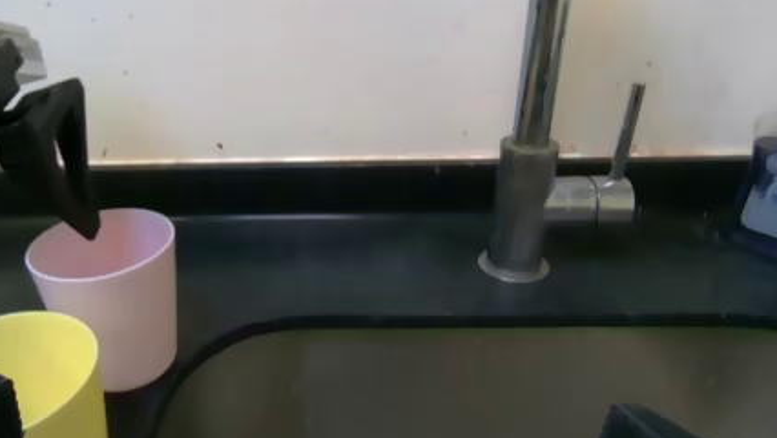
Q1. Trimming the image upward from its lower edge, which of the faucet or the pink cup at x=110, y=300 is the first to be trimmed off? Return JSON.
A1. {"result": "the pink cup"}

Q2. A guess about which side of the yellow cup at x=37, y=345 the faucet is on turned out correct. Which side was guessed, right or left? Return JSON.
A2. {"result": "right"}

Q3. A robot ignoring depth compares the image sizes of the faucet and the yellow cup at x=37, y=345. Would it underestimate or overestimate the true size of the yellow cup at x=37, y=345 relative to the faucet? Return JSON.
A3. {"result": "overestimate"}

Q4. Pulling a string tight with the faucet as the anchor and the yellow cup at x=37, y=345 as the far end, which way does it stretch in the image, left or right? Return JSON.
A4. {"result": "left"}

Q5. Does the right half of the photo contain more or less of the pink cup at x=110, y=300 than the left half? Return JSON.
A5. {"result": "less"}

